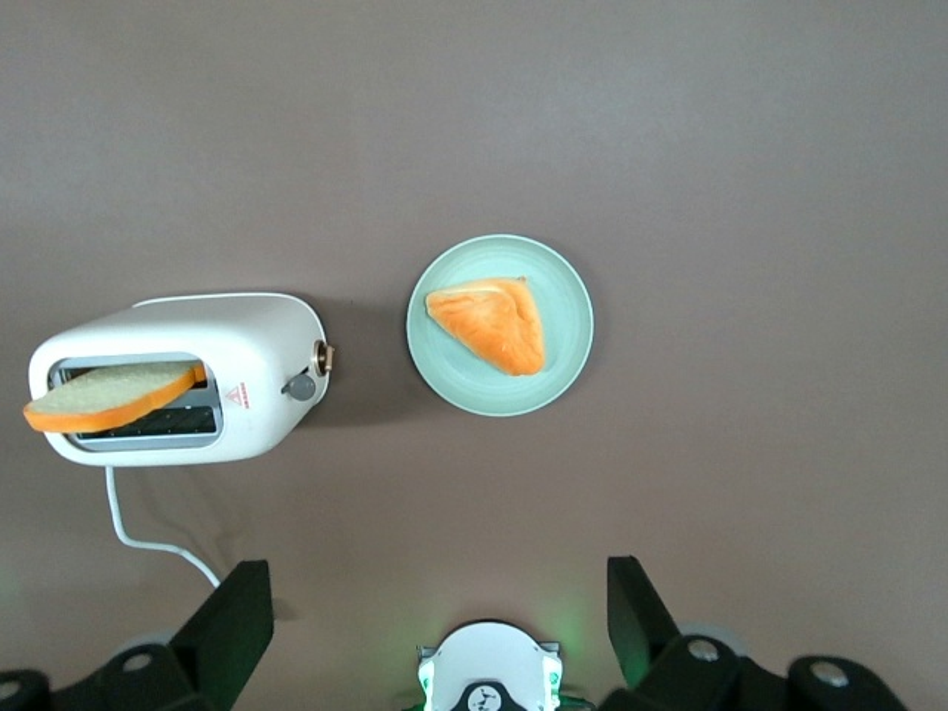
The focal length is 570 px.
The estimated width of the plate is 7.9 in.
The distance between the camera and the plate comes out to 25.3 in.
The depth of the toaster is 19.4 in.
